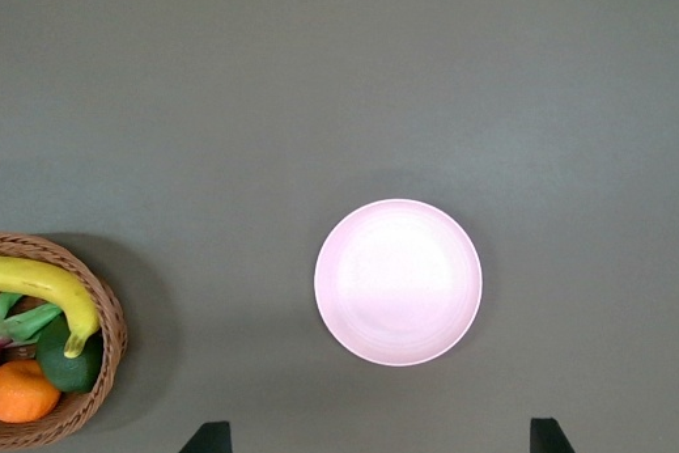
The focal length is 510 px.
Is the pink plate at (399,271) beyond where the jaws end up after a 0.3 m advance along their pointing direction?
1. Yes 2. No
1.
